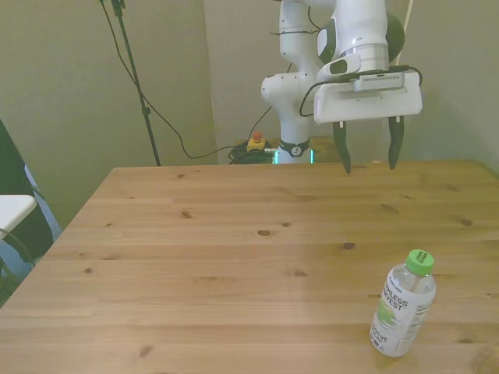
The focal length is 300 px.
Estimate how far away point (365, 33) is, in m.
0.538
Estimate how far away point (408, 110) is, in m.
0.570
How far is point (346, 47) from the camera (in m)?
0.557
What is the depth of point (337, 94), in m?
0.570
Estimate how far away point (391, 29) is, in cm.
61.8
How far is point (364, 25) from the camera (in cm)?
53.5
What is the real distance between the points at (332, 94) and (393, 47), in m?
0.191
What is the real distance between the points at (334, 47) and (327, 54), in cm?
2.8
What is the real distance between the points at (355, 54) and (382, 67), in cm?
5.4
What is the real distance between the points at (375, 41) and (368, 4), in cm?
6.4
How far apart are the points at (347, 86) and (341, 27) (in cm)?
10.9
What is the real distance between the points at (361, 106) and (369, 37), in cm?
11.7
